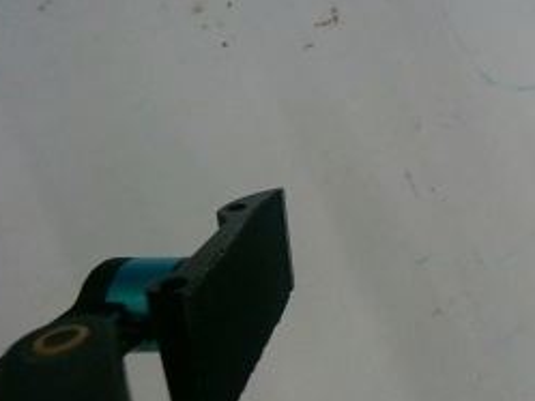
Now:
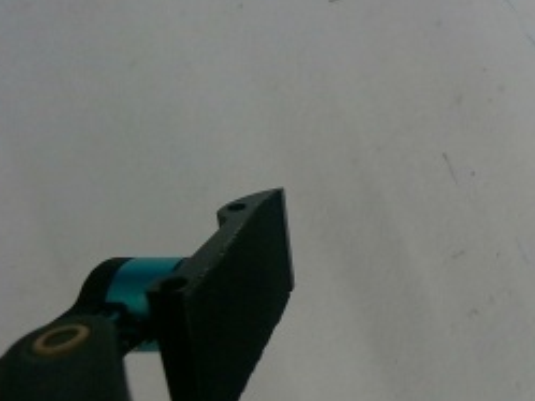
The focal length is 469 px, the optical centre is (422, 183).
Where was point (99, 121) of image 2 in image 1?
[190, 233]
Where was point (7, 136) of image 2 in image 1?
[120, 241]
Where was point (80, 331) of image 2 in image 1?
on the gripper
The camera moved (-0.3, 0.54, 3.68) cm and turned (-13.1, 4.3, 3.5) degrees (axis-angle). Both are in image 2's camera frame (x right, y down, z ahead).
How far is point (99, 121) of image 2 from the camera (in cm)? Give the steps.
Same point in image 1: (190, 233)
Lens distortion: small
Without the rotation = (190, 233) rotated by (13.1, -4.3, -3.5) degrees = (145, 141)
Shift in x = 145 - 99 = 46 px
Pixels from centre = 145 - 422 = -277 px
Depth = (focal length * move right - pixels from centre * move ahead) / shift = (469 * (-0.3) - (-277) * 3.68) / 46 = (-140.7 - (-1019.36)) / 46 = 878.66 / 46 = 19.1 cm
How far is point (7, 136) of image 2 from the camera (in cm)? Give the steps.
Same point in image 1: (120, 241)
Lens distortion: small
Without the rotation = (120, 241) rotated by (13.1, -4.3, -3.5) degrees = (71, 154)
Shift in x = 71 - 7 = 64 px
Pixels from centre = 71 - 422 = -351 px
Depth = (focal length * move right - pixels from centre * move ahead) / shift = (469 * (-0.3) - (-351) * 3.68) / 64 = (-140.7 - (-1291.68)) / 64 = 1150.98 / 64 = 18.0 cm
